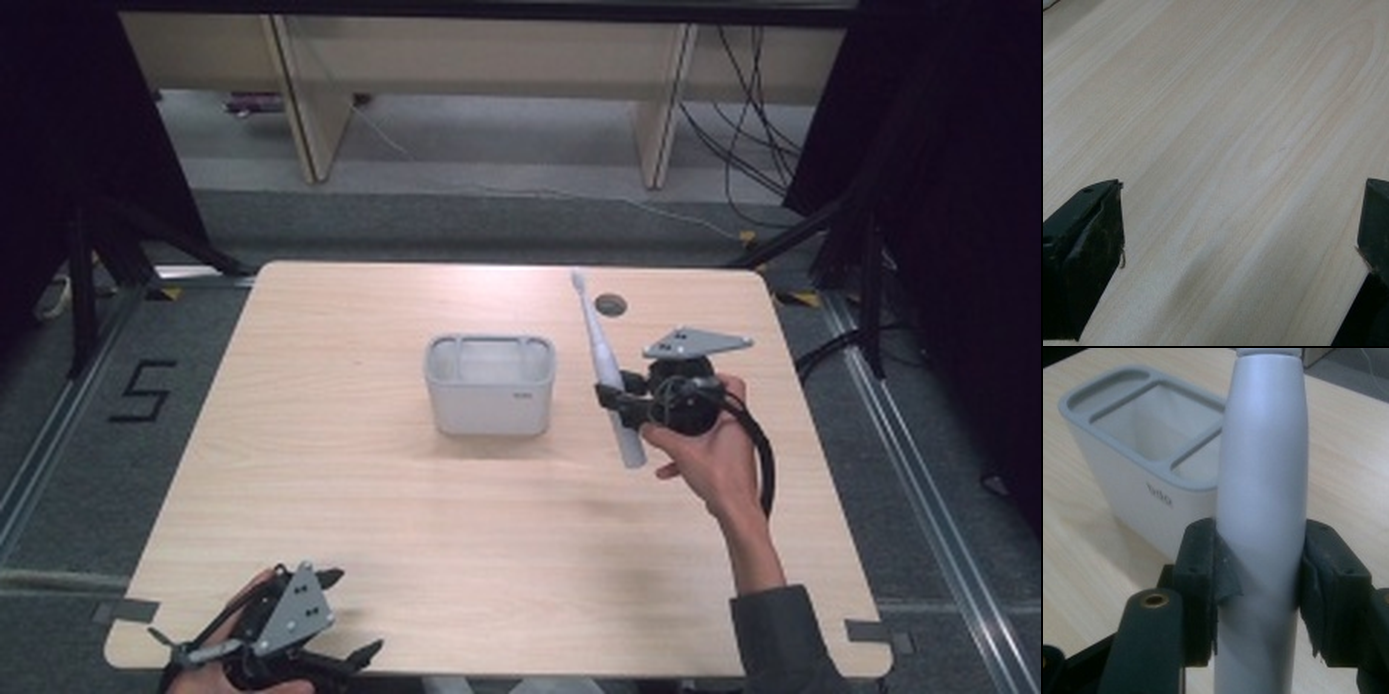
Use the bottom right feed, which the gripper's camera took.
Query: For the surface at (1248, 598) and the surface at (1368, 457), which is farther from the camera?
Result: the surface at (1368, 457)
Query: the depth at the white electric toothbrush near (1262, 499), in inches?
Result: about 3.3 inches
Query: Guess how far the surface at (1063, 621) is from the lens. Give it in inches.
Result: about 10.1 inches
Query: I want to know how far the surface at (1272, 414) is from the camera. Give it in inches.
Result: about 3.2 inches
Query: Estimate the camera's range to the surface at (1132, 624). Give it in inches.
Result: about 2.5 inches
